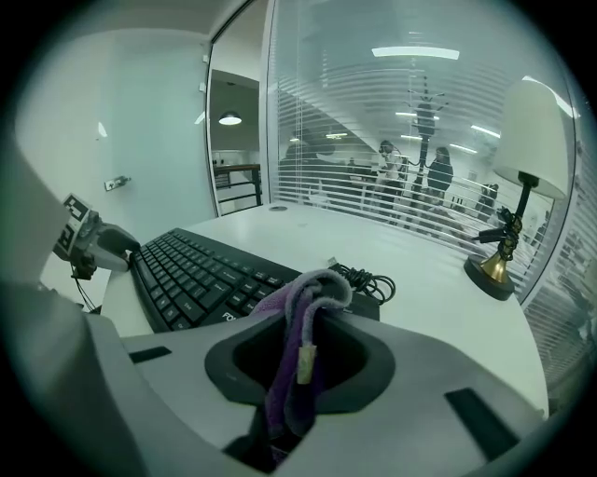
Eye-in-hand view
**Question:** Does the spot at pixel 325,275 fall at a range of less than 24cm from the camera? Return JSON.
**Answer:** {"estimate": true}

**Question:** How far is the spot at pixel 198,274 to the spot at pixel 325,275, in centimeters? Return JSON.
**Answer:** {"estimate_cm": 16.2}

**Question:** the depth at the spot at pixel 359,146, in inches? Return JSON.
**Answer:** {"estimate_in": 14.0}

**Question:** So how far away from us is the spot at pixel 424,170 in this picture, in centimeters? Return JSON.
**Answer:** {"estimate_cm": 26.7}

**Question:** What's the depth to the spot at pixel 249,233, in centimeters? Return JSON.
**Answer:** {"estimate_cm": 32.1}

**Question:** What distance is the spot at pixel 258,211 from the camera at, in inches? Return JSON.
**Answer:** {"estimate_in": 18.5}

